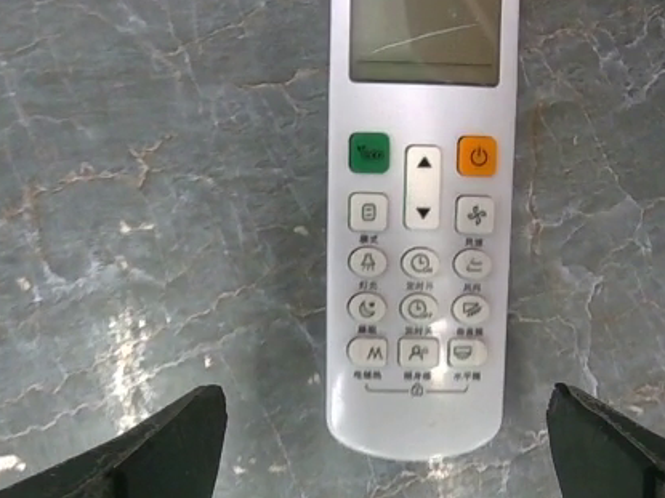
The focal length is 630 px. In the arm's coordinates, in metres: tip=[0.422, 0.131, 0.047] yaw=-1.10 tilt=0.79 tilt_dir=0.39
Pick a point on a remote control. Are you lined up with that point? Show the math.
Remote control: at (422, 80)
Going straight down, the gripper lands at: (380, 390)
Offset right in the picture ~ 0.010 m
Offset up in the picture ~ 0.076 m
Picture right, in the arm's axes = (cos(yaw), sin(yaw)) = (cos(-1.10), sin(-1.10)) = (0.454, -0.891)
Picture up, in the arm's axes = (-sin(yaw), cos(yaw)) = (0.891, 0.454)
Move = offset right * picture right + offset up * picture up = 0.010 * (0.454, -0.891) + 0.076 * (0.891, 0.454) = (0.072, 0.026) m
New position = tip + move = (0.422, 0.131) + (0.072, 0.026) = (0.494, 0.157) m
Distance to move = sqrt(0.072**2 + 0.026**2) = 0.077 m
Lined up (within 0.02 m)? 0.077 >= 0.02, so no
